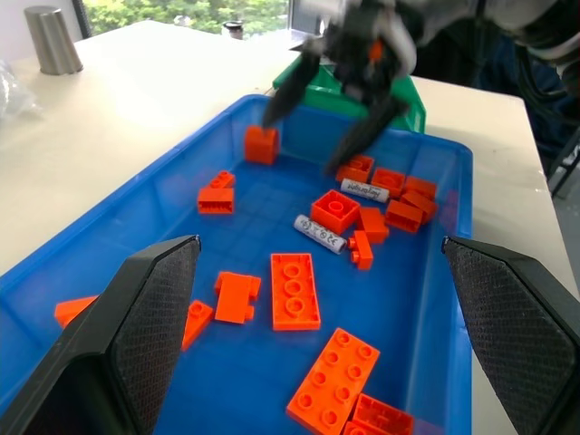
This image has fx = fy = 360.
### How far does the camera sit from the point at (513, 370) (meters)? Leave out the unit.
0.069

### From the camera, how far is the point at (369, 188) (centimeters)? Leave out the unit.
33.8

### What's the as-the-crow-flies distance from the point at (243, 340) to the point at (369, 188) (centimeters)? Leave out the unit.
18.6

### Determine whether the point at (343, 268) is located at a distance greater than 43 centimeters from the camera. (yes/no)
No.

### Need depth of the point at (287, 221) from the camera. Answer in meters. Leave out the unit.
0.315

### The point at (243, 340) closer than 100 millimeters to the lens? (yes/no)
No.

